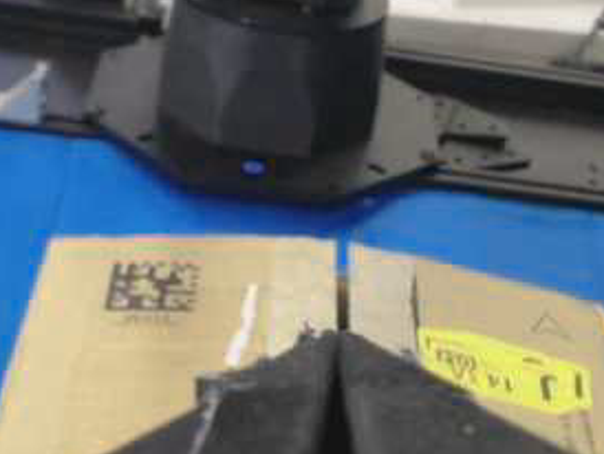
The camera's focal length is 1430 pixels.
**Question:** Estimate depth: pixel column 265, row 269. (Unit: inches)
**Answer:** About 19.8 in

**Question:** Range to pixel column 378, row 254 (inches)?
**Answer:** About 20.6 in

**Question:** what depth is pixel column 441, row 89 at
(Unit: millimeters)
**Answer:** About 972 mm

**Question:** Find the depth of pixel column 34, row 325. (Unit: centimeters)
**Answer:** About 47.0 cm

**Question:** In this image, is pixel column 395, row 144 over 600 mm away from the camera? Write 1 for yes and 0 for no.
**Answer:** 1

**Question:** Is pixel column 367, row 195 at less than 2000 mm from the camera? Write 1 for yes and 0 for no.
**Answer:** 1

